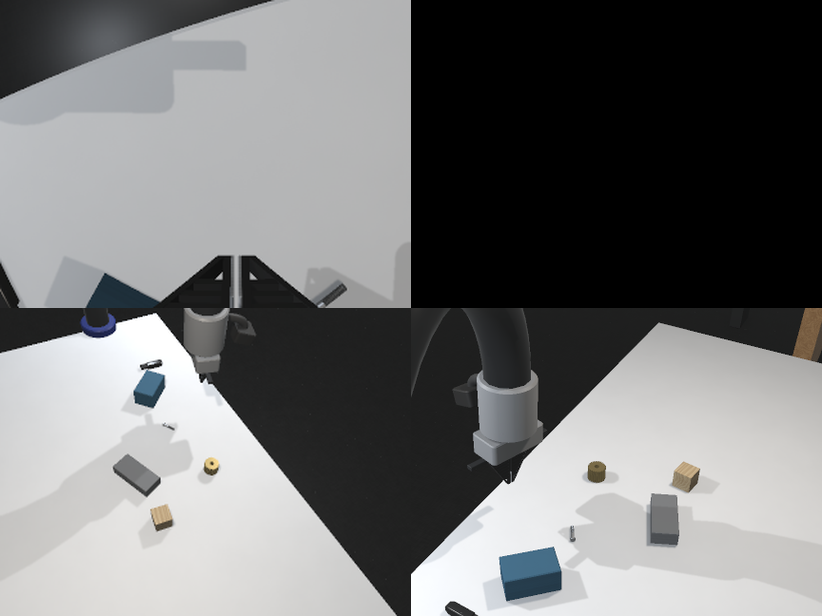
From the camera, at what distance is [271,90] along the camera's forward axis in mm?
178

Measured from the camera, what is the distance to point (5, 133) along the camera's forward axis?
199 mm

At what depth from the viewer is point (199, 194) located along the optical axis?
19.7cm

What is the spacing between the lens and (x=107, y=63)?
7.16 inches

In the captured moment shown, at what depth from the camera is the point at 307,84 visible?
0.175 meters

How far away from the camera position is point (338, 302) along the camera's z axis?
209 millimetres

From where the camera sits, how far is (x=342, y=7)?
0.533ft

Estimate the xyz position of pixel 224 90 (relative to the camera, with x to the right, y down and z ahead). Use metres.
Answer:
(0.009, -0.029, 0.180)

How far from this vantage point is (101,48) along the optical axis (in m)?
0.794

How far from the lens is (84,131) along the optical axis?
0.194m
